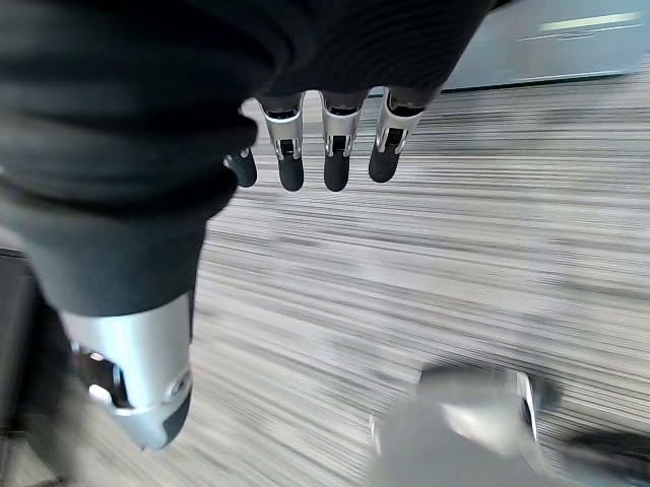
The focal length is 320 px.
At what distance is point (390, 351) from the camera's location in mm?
627

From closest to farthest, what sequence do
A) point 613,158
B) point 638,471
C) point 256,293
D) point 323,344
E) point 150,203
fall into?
point 150,203, point 638,471, point 613,158, point 323,344, point 256,293

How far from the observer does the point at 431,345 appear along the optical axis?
59.3cm

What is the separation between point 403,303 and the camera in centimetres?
62.5

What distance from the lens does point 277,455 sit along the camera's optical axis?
724 millimetres

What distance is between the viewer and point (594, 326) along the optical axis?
0.49 meters

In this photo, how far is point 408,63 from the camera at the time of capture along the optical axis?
8.2 centimetres

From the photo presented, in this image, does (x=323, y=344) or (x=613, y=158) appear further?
(x=323, y=344)

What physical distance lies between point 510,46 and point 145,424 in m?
0.62

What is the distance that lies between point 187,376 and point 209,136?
0.06m

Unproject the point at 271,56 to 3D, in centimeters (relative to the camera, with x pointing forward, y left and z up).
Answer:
(6.3, 0.7, 4.0)

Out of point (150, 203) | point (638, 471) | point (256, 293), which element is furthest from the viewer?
point (256, 293)

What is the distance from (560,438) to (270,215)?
0.70 meters

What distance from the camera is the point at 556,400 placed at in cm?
49.8

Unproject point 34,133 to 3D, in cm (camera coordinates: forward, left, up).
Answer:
(4.7, 4.0, 1.8)

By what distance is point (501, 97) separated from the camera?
0.59 metres

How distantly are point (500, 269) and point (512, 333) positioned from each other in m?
0.11

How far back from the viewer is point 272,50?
0.06 meters

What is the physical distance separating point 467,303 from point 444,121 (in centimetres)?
35.6

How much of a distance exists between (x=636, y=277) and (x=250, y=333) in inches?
28.72

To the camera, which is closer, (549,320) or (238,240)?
(549,320)

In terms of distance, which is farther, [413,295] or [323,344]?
[323,344]

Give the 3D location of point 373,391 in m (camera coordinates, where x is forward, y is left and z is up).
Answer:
(0.635, -0.126, -0.263)
